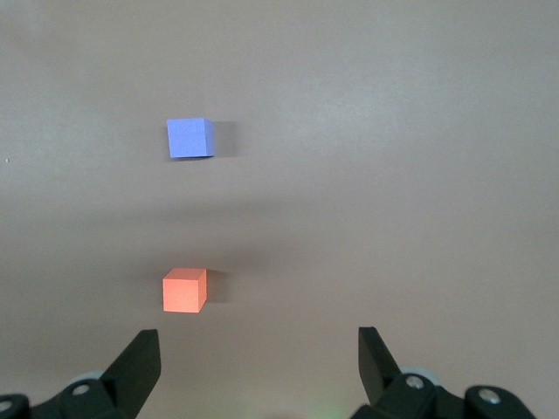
Q1. To pick up the purple block at column 190, row 139, how wide is it across?
1: 7 centimetres
2: 4 centimetres
3: 5 centimetres
4: 11 centimetres
A1. 1: 7 centimetres

Q2. How far from the camera would you say the purple block at column 190, row 139 is?
1: 54 centimetres
2: 36 centimetres
A2. 1: 54 centimetres

Q3. Tell me the distance from the viewpoint to the orange block at column 184, row 291.
1: 151 centimetres
2: 58 centimetres
3: 94 centimetres
A3. 2: 58 centimetres

